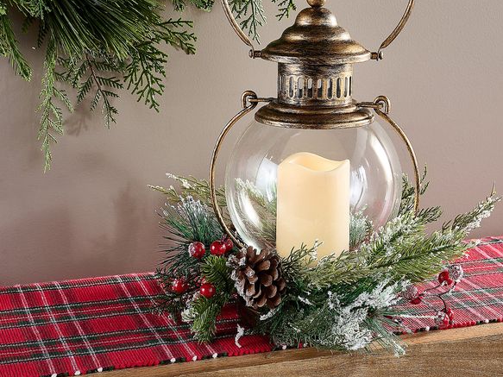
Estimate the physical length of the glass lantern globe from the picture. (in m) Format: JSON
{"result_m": 0.17}
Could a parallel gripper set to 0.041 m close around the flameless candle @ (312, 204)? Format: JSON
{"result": false}
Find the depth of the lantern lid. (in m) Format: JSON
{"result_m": 1.20}
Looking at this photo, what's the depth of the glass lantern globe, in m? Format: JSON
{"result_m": 1.21}
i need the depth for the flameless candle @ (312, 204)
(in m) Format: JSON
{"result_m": 1.20}
